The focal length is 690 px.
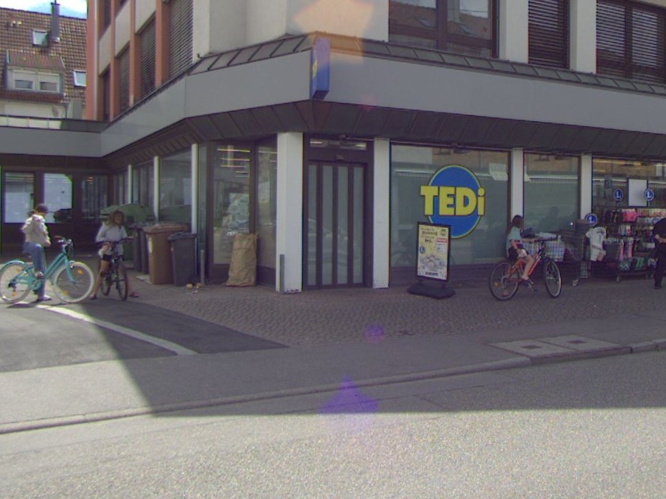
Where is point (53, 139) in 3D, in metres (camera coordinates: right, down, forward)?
(-8.23, -3.16, 20.60)

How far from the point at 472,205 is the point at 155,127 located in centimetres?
699

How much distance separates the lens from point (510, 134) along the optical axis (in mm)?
12383

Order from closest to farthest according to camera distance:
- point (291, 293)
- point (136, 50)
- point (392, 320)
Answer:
point (392, 320)
point (291, 293)
point (136, 50)

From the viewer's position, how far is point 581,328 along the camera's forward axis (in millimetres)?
9172

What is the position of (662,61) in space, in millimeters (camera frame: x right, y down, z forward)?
(7795, -4257, 15629)

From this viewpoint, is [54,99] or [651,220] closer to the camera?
[651,220]

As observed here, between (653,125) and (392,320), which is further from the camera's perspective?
(653,125)

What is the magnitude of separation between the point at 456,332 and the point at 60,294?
5.78 meters

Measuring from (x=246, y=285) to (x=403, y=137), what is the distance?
3698mm

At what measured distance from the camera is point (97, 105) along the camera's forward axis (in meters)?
24.5

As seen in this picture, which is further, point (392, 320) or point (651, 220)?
point (651, 220)

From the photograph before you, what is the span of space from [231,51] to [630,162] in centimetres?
1090

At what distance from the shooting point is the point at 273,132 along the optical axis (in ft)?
37.2

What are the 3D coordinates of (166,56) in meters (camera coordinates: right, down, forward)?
(-3.80, -4.26, 15.74)

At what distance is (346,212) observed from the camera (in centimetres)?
1186

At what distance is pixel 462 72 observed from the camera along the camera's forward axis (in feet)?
37.3

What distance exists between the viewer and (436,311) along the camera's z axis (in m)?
9.92

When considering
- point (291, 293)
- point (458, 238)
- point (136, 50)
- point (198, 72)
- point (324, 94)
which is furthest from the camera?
point (136, 50)

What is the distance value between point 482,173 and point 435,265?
8.54 feet

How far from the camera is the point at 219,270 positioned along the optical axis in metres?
12.6

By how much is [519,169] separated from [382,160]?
3.30 metres

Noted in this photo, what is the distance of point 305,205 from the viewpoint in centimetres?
1154
